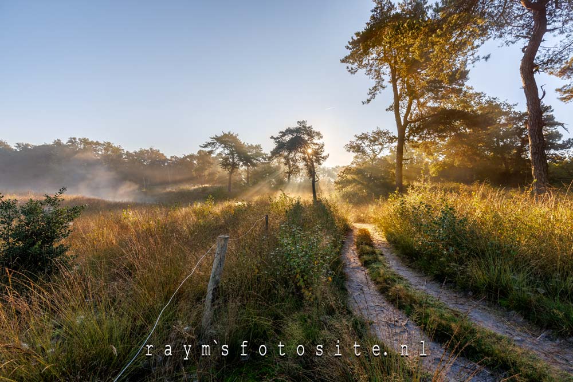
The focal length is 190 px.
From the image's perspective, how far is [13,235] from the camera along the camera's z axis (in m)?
3.35

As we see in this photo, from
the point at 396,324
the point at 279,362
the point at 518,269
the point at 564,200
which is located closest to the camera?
the point at 279,362

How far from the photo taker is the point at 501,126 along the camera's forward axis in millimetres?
19562

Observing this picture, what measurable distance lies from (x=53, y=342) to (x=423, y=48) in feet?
43.1

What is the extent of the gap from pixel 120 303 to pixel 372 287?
15.0ft

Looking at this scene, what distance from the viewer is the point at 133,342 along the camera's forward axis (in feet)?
7.34

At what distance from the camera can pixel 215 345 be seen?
7.69 feet

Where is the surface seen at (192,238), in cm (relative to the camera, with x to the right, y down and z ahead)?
(-287, 145, 578)

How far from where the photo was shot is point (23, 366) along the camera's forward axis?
5.44ft

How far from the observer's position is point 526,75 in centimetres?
704

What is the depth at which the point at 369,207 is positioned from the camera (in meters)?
13.7

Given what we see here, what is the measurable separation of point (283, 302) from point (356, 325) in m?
1.10

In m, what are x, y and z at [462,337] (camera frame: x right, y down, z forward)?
(2.10, 1.75, 2.26)

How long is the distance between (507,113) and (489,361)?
29.4 meters

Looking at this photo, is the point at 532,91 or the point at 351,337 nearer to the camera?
the point at 351,337

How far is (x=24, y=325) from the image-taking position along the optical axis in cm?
219

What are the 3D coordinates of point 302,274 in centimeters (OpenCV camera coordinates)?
(30, 156, 357)

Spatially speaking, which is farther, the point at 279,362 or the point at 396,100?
the point at 396,100

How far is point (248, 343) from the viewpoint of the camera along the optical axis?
2.49 metres

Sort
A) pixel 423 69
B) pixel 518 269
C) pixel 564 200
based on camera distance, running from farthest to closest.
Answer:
pixel 423 69 → pixel 564 200 → pixel 518 269

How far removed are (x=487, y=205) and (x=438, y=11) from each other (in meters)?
8.50

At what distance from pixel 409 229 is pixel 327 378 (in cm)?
556

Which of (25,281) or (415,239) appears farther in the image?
(415,239)
